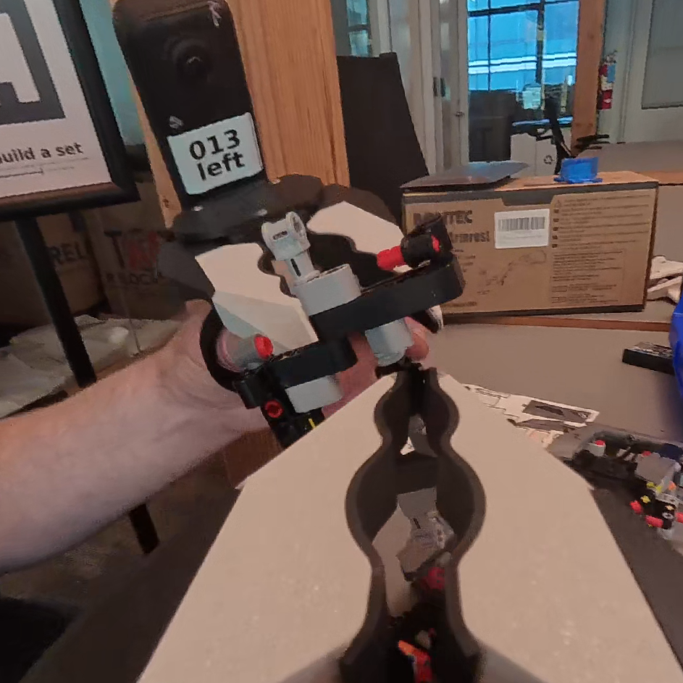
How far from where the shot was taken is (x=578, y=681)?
0.06 meters

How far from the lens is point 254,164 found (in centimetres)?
31.0

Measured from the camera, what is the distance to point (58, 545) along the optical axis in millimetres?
387

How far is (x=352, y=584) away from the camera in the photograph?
2.90 inches

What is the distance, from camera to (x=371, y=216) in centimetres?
25.6

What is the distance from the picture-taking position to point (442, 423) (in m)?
0.11

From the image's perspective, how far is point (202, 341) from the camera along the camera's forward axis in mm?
314

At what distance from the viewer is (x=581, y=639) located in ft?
0.20
